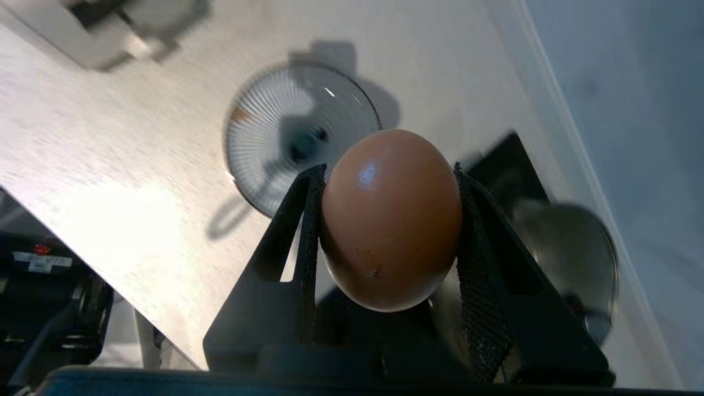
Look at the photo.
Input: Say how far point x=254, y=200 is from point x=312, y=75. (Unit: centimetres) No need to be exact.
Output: The distance from point x=254, y=200 to point x=312, y=75 is 15 cm.
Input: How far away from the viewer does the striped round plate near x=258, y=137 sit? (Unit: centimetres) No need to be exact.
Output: The striped round plate near x=258, y=137 lies at roughly 38 cm from the camera.
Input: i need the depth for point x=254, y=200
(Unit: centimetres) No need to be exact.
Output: The distance from the camera to point x=254, y=200 is 38 cm.
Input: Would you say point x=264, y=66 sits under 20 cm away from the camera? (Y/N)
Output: N
